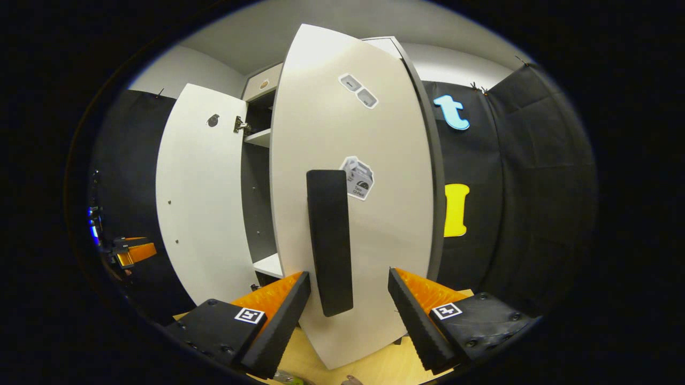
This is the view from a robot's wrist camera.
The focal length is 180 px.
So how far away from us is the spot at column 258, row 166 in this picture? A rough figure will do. approximately 26 centimetres
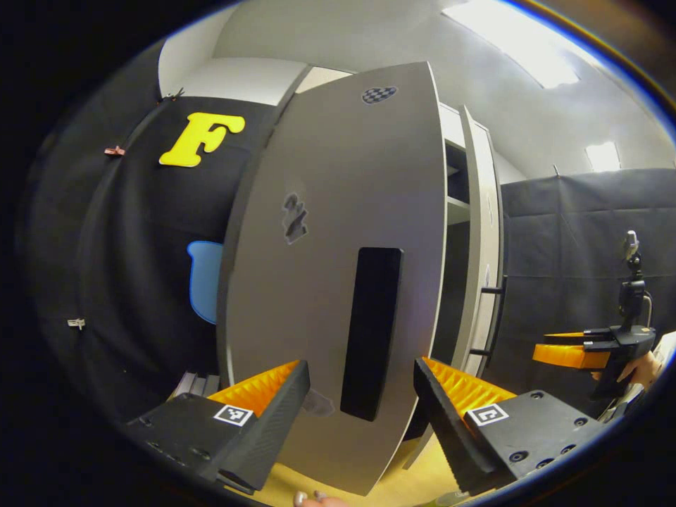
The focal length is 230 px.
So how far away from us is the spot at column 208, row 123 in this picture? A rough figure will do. approximately 61 centimetres
